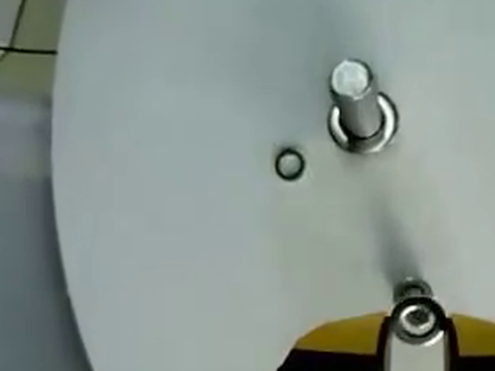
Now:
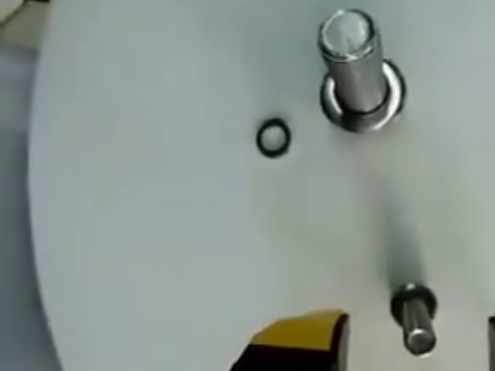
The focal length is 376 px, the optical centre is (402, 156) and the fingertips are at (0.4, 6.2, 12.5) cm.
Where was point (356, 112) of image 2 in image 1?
[359, 137]
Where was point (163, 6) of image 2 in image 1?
[171, 52]
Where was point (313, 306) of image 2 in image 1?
[351, 313]
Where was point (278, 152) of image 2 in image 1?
[294, 176]
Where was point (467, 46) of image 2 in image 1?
[448, 68]
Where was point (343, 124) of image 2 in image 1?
[348, 148]
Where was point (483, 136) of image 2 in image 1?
[468, 147]
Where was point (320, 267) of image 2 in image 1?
[337, 276]
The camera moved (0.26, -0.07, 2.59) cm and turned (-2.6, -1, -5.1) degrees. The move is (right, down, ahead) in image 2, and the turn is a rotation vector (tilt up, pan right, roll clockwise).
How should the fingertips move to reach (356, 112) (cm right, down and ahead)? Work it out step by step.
Same point in image 1: (359, 137)
Lens distortion: too large to triangulate
Depth by eye ≈ 15.1 cm
Right of the camera = (x - centre x) * depth / focal length = (356 - 402) * 15.1 / 376 = -1.8 cm
Down from the camera = (y - centre y) * depth / focal length = (112 - 156) * 15.1 / 376 = -1.8 cm
From the fingertips = (right, down, depth) - fingertips = (-1.8, -1.8, 15.1) - (0.4, 6.2, 12.5) = (-2.2, -8.0, 2.6) cm
Is that point where the fingertips would close? no
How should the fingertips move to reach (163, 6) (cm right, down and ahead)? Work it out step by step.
Same point in image 1: (171, 52)
Lens distortion: too large to triangulate
Depth by eye ≈ 18.5 cm
Right of the camera ≈ -14.8 cm
Down from the camera ≈ -9.3 cm
From the fingertips = (right, down, depth) - fingertips = (-14.8, -9.3, 18.5) - (0.4, 6.2, 12.5) = (-15.2, -15.5, 6.0) cm
Is that point where the fingertips would close? no
